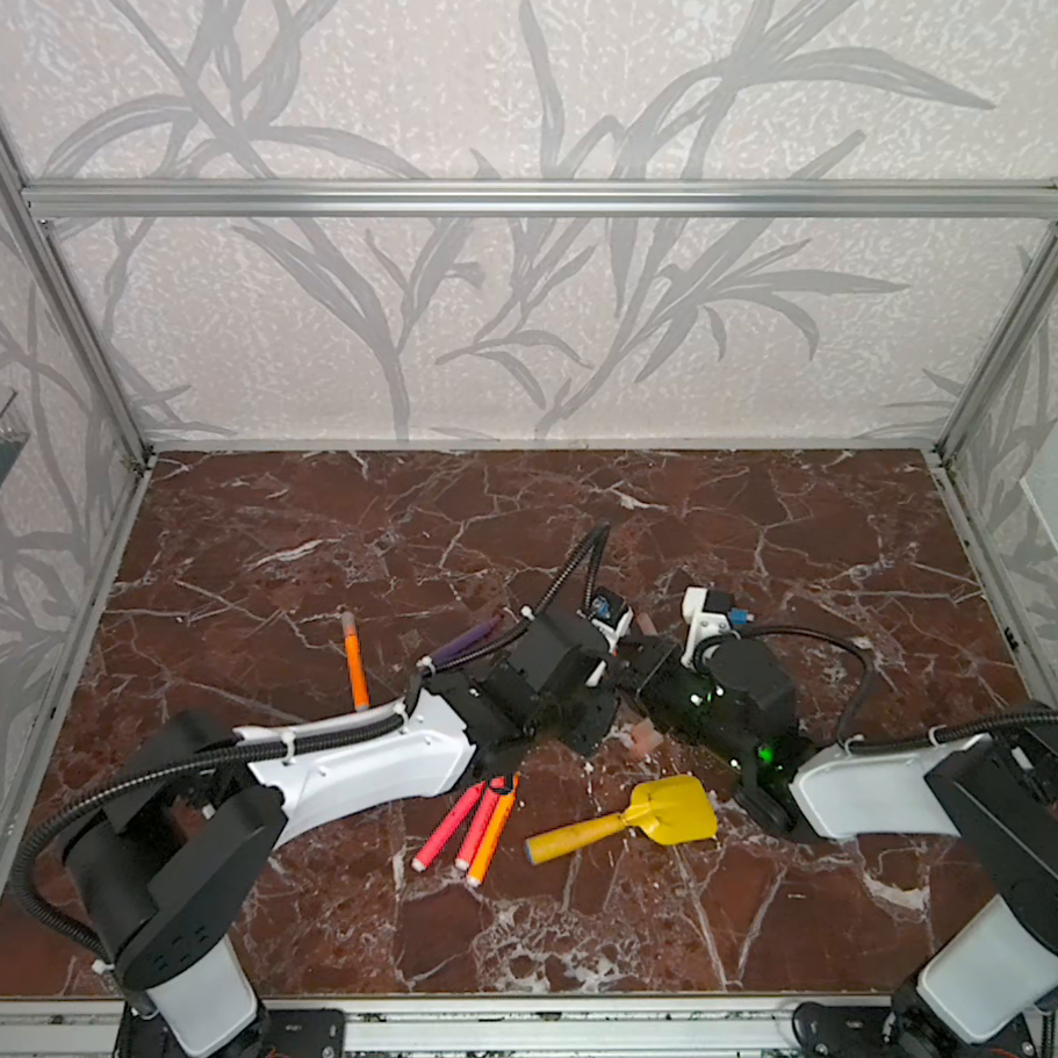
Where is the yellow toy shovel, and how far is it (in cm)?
(674, 810), 89.0 cm
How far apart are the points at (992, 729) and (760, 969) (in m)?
0.40
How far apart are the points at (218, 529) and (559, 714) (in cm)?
61.9
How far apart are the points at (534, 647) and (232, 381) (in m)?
0.72
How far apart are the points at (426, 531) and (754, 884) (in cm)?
57.6
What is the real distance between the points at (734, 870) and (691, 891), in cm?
5.1
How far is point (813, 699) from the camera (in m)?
0.98
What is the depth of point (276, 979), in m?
0.80
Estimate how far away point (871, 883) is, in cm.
85.5
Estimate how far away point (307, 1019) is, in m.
0.77
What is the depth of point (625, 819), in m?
0.87
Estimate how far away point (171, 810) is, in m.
0.51
